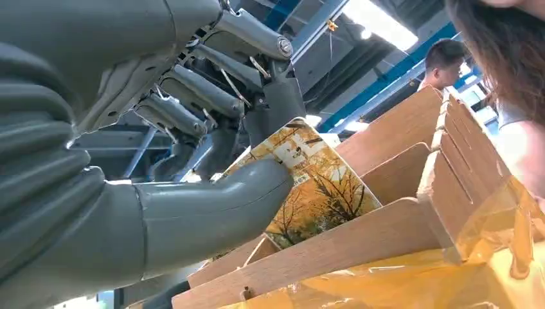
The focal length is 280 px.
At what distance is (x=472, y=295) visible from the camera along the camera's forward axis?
0.068 m

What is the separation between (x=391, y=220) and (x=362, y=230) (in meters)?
0.011

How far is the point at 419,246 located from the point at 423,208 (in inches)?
0.47

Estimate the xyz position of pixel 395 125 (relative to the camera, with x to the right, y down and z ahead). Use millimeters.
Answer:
(85, -22, 197)

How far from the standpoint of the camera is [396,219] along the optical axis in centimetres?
8.0

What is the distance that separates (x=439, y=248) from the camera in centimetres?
7.3

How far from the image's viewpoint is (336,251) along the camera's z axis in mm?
98

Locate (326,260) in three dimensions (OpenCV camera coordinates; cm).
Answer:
(1.8, 3.8, 10.1)

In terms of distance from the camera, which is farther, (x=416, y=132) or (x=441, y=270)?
(x=416, y=132)

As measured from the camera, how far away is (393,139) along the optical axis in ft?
0.651

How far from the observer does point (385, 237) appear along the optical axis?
0.275ft

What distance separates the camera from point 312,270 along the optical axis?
10.7 centimetres

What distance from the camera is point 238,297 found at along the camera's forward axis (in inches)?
5.59

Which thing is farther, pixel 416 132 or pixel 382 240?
pixel 416 132

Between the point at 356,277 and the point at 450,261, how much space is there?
31mm
